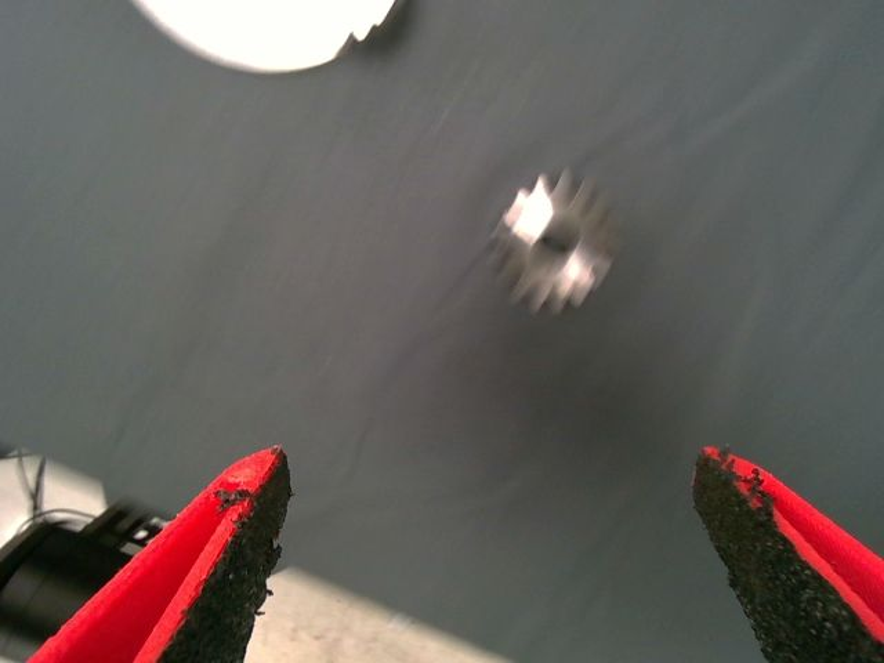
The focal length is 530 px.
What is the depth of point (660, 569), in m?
0.30
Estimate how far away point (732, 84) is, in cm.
22.3
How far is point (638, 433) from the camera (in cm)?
27.6
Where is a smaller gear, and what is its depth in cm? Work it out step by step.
Position in the image: (550, 241)
Edge pixels: (536, 184), (576, 305)
Size in the image = √((576 − 536)² + (305 − 184)²) = 127 px
True size ≈ 6.0 cm
Depth = focal length × true size / size in the image = 530 × 6.0 / 127 = 25.0 cm
